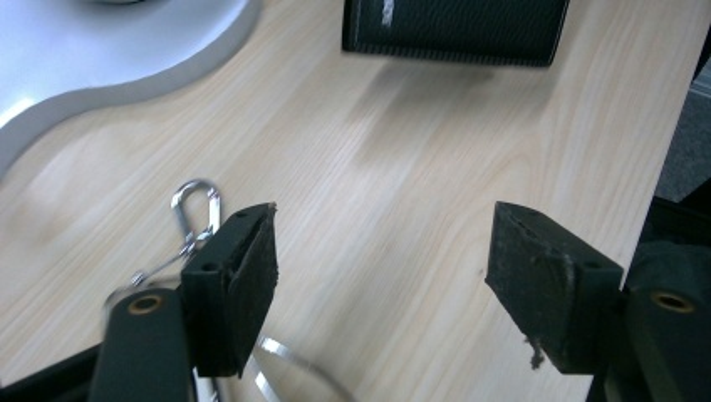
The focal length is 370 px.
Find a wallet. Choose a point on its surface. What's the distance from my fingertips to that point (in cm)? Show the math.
Where the fingertips would meet: at (386, 225), depth: about 11.4 cm
Wallet: at (472, 30), depth: about 16.1 cm
Forward = object depth - fingertip depth = 16.1 - 11.4 = 4.7 cm
Right of the fingertips: about 4.2 cm
Down from the fingertips: about -8.3 cm
Total distance = sqrt(forward^2 + right^2 + down^2) = sqrt(4.7^2 + 4.2^2 + (-8.3)^2) = 10.4 cm
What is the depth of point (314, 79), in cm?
21.6
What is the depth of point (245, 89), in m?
0.213
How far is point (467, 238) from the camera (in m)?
0.175
